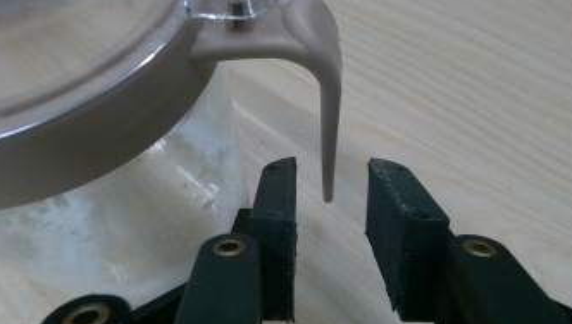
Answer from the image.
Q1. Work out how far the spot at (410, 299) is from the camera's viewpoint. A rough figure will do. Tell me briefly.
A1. 3 inches or so.

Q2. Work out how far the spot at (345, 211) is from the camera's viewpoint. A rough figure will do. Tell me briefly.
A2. 6 inches or so.

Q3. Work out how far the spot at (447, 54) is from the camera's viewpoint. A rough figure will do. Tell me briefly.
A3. 8 inches or so.

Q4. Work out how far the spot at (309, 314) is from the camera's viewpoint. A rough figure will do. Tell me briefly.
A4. 5 inches or so.

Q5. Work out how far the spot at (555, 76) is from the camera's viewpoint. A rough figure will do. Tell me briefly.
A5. 7 inches or so.

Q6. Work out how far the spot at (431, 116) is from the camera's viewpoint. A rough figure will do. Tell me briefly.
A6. 7 inches or so.

